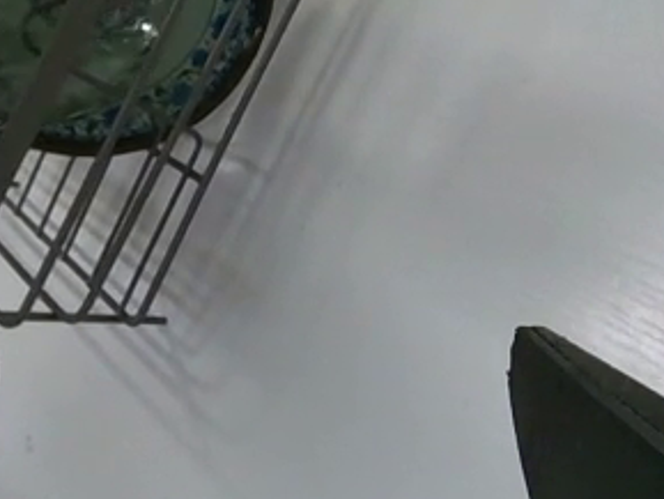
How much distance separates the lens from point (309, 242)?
32.9 cm

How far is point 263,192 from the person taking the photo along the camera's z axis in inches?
13.98

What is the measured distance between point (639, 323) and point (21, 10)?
0.26 m

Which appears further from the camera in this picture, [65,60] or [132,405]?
[132,405]

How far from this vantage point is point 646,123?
0.25 meters

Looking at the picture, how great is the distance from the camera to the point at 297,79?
36.1 cm

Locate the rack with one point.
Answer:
(58,212)

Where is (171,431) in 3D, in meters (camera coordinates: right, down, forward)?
(-0.063, 0.070, 0.348)

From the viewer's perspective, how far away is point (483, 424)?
0.26 metres

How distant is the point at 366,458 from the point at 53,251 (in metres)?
0.14

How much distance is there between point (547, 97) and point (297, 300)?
0.11m

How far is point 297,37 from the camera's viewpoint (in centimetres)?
36.9

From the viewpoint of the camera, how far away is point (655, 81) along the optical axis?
25.6 cm

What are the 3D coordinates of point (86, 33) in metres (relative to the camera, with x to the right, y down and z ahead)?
(-0.076, -0.067, 0.273)

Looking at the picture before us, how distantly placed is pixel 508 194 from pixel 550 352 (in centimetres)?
15.4

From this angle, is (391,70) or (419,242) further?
(391,70)

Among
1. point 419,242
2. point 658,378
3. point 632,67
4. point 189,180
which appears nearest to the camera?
point 658,378

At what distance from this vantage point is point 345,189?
0.32m
